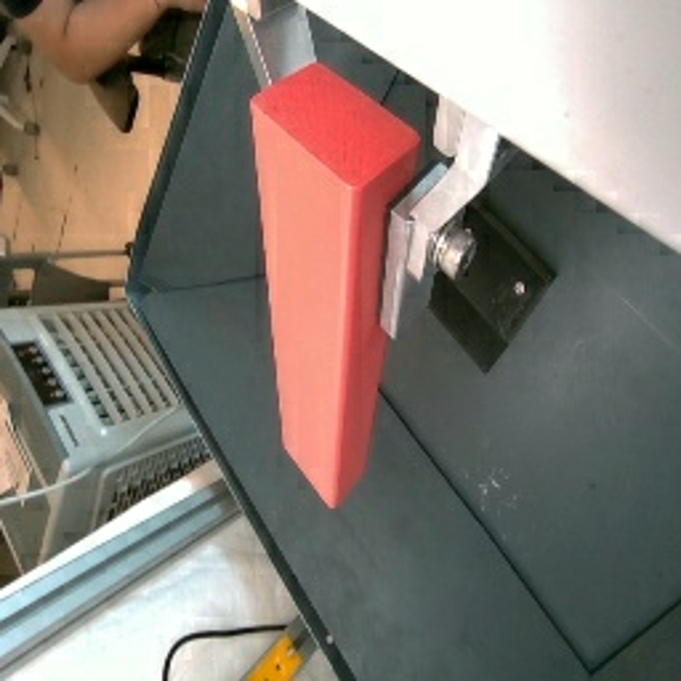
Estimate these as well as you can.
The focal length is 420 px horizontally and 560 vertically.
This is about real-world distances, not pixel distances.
Between the spot at (629, 488) and the spot at (59, 131), the distance is 278 cm.
Measured from the camera, the closer of the spot at (464, 192) and the spot at (139, 466) is the spot at (464, 192).
Straight-line distance, the spot at (105, 480) to the spot at (464, 192): 106 cm.
The distance from the camera to the spot at (520, 158) is 46 cm.
Out of the spot at (105, 480) and the spot at (59, 131), closest to the camera is the spot at (105, 480).
The spot at (629, 488) is at a depth of 43 cm.
The spot at (448, 219) lies at a distance from the spot at (520, 158) of about 42 cm.
The distance from the camera to the spot at (448, 219) is 10 cm.
